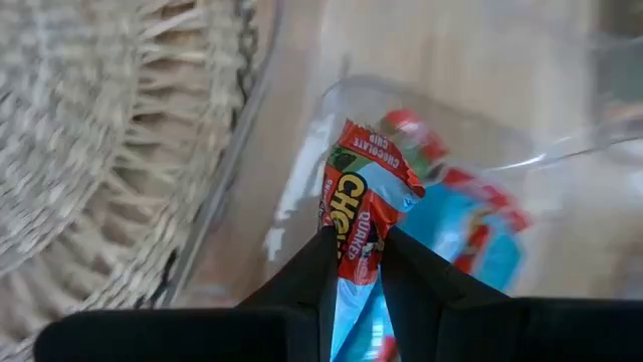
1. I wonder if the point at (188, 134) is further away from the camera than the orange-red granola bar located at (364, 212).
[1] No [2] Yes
2
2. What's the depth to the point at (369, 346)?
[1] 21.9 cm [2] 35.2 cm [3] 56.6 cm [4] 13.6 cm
4
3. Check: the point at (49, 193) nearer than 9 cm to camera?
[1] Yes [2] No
2
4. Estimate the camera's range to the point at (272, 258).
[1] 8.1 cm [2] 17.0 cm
2
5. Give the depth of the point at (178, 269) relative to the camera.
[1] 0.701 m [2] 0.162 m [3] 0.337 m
2
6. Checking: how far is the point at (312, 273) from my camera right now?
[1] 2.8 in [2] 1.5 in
1
